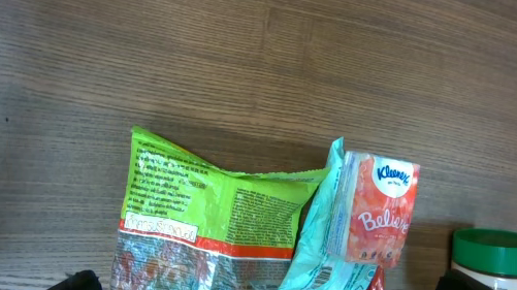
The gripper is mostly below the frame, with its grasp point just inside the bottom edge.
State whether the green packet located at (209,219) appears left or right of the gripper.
left
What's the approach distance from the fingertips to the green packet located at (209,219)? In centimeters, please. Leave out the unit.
12.1
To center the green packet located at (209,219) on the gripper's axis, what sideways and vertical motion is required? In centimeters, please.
4.2 to the left, 6.0 down
